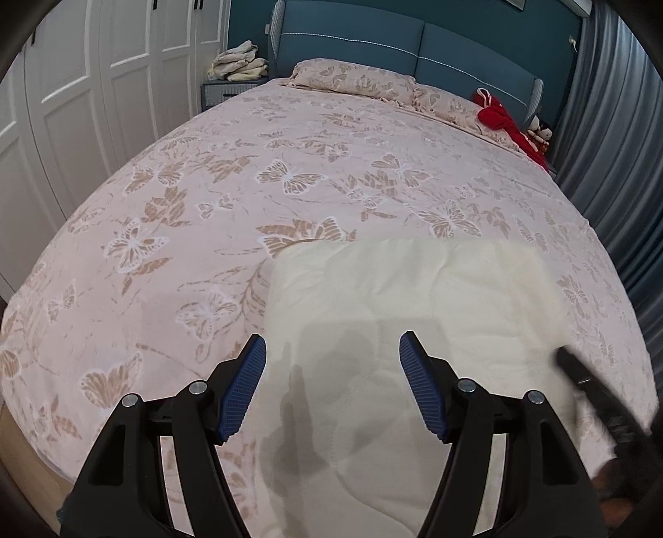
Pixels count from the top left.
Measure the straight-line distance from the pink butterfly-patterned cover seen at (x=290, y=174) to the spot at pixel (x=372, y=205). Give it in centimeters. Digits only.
17.4

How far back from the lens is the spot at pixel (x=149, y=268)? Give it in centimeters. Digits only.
28.4

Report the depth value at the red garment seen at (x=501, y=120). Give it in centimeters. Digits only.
103.3

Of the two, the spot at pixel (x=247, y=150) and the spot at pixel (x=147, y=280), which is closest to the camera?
spot at pixel (x=147, y=280)

